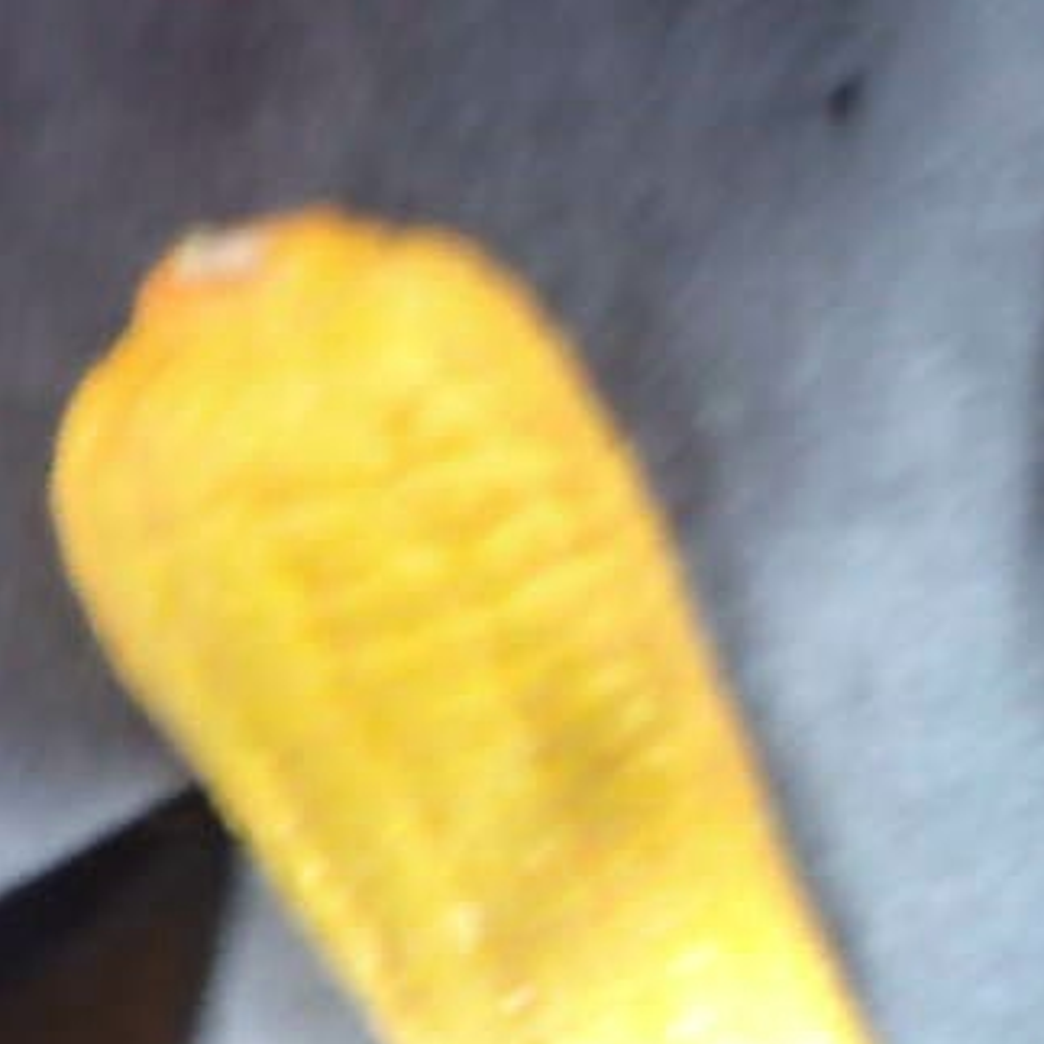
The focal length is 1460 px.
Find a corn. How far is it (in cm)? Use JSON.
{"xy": [470, 777], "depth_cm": 10.9}
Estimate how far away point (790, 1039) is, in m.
0.08
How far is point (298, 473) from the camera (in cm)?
10.4
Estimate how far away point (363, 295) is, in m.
0.11
